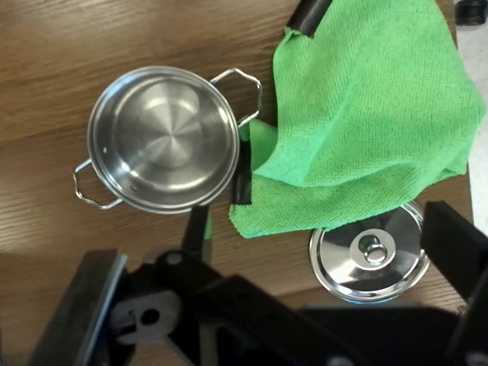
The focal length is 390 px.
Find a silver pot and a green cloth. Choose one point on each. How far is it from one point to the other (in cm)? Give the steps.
Silver pot: at (163, 143), depth ≈ 29.2 cm
Green cloth: at (381, 104), depth ≈ 27.3 cm
Difference in the image plane ≈ 15.9 cm
Depth difference = 29.2 − 27.3 = 1.9 cm
Total distance = √(difference in the image plane² + depth difference²) = √(15.9² + 1.9²) = 16.0 cm
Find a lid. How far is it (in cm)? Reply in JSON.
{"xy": [366, 256], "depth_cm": 31.9}
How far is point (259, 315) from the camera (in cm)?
8.9
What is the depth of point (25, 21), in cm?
26.9
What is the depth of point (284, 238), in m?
0.32
